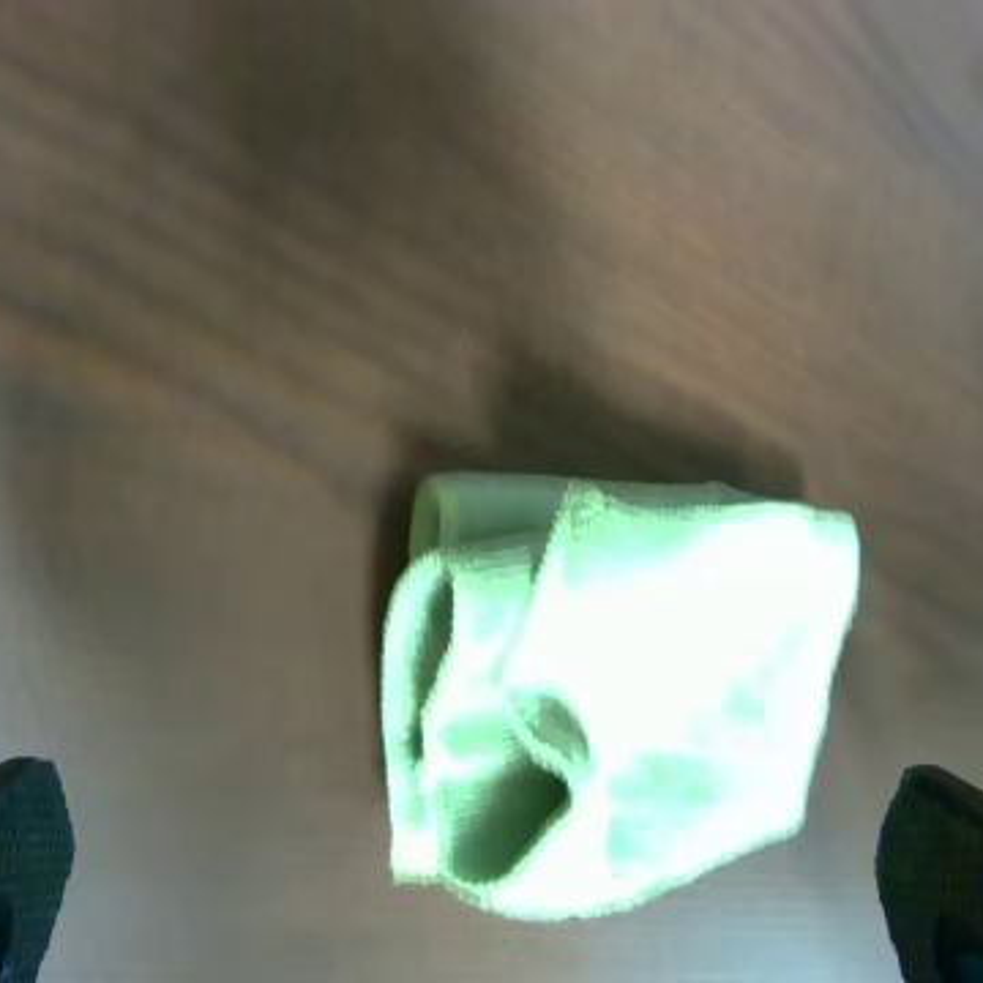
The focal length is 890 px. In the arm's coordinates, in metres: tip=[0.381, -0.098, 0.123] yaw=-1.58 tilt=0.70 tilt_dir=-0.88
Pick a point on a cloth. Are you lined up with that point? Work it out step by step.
Cloth: pixel (618, 615)
Going straight down, the gripper lands at: (155, 621)
Error right in the picture ≈ 0.094 m
Error up in the picture ≈ 0.002 m
Picture right, in the arm's axes = (cos(yaw), sin(yaw)) = (cos(-1.58), sin(-1.58)) = (-0.009, -1.000)
Picture up, in the arm's axes = (-sin(yaw), cos(yaw)) = (1.000, -0.009)
Move = error right · picture right + error up · picture up = 0.094 · (-0.009, -1.000) + 0.002 · (1.000, -0.009) = (0.001, -0.094) m
Target = tip + move = (0.381, -0.098) + (0.001, -0.094) = (0.382, -0.192) m
Length of the move = √(0.001² + (-0.094)²) = 0.094 m
Lined up (within 0.02 m)? 0.094 ≥ 0.02, so no
